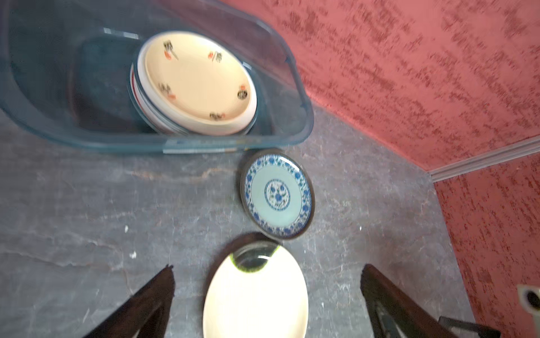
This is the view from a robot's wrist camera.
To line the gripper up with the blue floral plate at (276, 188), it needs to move 1.9 cm right.
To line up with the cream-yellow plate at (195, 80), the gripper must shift left.
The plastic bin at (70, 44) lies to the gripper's left.
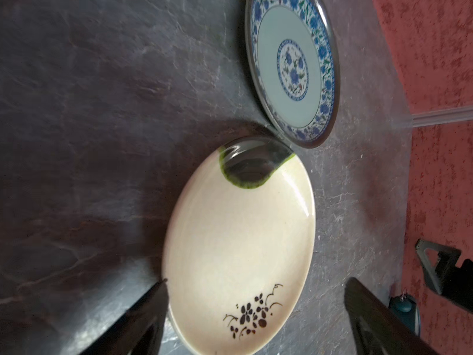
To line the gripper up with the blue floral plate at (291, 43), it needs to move 3.7 cm right.
